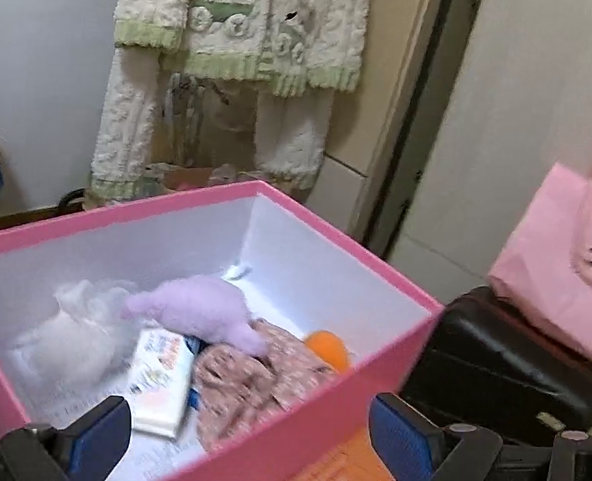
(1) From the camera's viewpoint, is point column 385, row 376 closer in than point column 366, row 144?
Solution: Yes.
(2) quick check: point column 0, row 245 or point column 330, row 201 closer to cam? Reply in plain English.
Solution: Between point column 330, row 201 and point column 0, row 245, the nearer to the camera turns out to be point column 0, row 245.
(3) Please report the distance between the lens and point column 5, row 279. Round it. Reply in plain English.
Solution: From the viewpoint of this photo, point column 5, row 279 is 12 inches away.
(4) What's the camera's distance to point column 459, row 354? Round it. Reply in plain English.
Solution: In this image, the depth of point column 459, row 354 is roughly 34 inches.
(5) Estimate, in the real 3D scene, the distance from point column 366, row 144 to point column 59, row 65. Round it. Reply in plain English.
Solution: Point column 366, row 144 and point column 59, row 65 sit about 36 inches from each other.
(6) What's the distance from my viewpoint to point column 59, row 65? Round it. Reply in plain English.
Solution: Relative to the camera, point column 59, row 65 sits at a depth of 53 inches.
